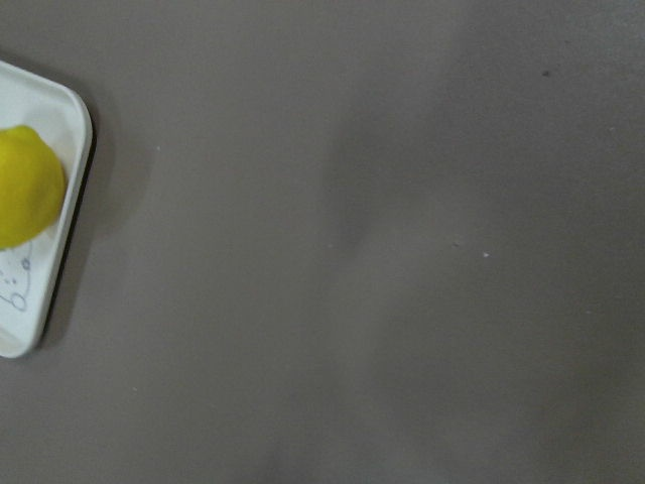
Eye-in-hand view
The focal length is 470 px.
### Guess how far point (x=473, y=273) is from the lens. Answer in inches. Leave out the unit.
9.8

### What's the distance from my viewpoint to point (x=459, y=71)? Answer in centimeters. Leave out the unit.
24.5

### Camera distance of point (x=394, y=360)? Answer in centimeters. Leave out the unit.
26.7

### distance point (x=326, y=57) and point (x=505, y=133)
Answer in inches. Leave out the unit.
4.3

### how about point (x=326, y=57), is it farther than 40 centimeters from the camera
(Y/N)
N

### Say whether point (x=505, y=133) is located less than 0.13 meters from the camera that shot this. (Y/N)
N

